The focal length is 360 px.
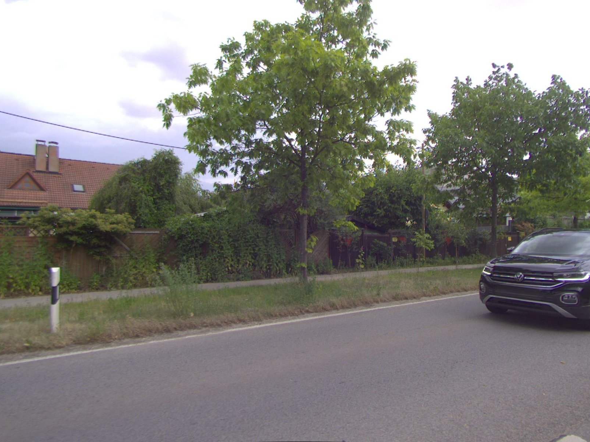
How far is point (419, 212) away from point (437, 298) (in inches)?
499

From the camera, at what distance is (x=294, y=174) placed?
469 inches

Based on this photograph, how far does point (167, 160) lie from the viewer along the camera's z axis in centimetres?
1567

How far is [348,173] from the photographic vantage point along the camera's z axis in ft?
38.9

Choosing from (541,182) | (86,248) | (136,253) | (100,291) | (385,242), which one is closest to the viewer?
(100,291)

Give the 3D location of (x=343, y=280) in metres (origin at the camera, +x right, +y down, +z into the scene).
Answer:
(1.39, 1.63, 10.32)

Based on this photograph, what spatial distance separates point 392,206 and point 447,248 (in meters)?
4.88

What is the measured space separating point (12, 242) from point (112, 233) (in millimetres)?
2656

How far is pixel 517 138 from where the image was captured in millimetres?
13560

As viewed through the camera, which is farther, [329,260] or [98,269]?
[329,260]

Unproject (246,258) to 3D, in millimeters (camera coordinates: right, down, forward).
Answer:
(-1917, 1438, 14494)

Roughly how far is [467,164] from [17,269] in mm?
15667

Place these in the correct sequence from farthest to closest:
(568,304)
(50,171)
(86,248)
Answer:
1. (50,171)
2. (86,248)
3. (568,304)

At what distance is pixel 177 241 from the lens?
1331cm

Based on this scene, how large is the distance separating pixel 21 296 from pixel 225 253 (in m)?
6.44

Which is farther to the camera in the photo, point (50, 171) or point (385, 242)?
point (50, 171)

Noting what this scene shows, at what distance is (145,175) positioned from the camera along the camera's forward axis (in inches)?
604

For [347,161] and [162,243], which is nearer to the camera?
[347,161]

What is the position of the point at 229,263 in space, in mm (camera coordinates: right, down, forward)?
(-2592, 1614, 14534)

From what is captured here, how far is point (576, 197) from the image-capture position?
1787 centimetres

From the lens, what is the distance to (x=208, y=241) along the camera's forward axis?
13970 mm

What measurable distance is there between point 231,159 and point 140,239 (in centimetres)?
544

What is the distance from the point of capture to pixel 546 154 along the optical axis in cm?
1516
